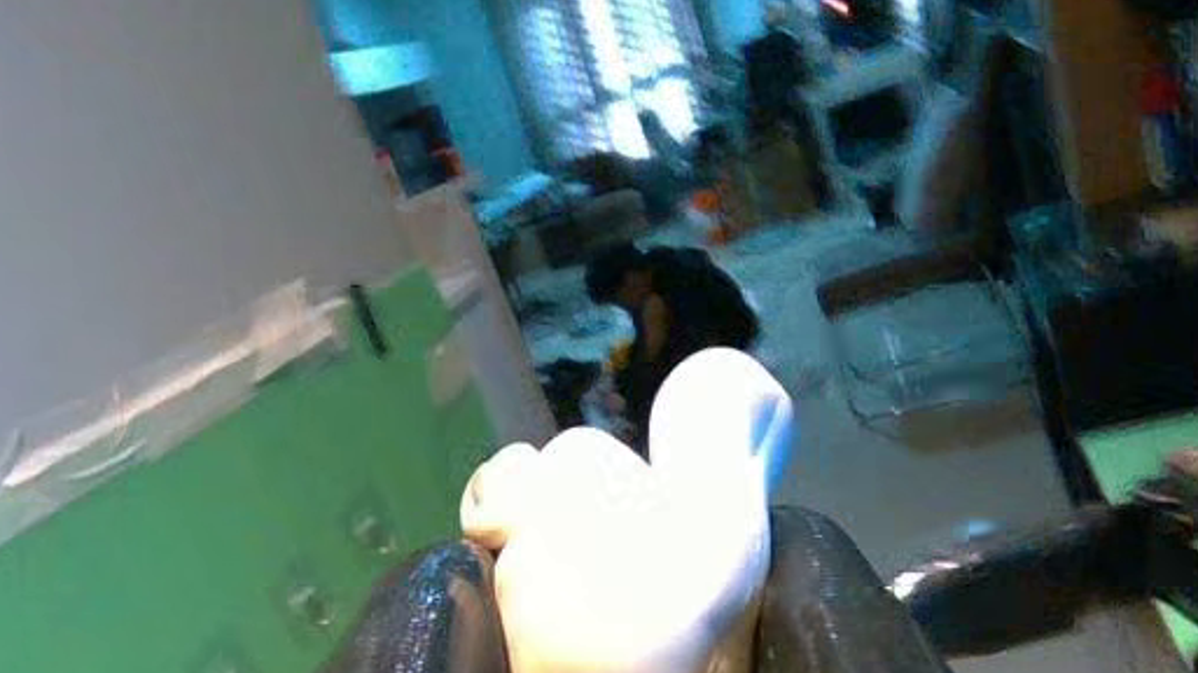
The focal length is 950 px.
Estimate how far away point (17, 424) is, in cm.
45.9
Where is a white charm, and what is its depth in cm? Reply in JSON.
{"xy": [627, 580], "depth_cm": 8.1}
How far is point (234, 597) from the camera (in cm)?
55.6
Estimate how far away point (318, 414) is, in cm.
66.7
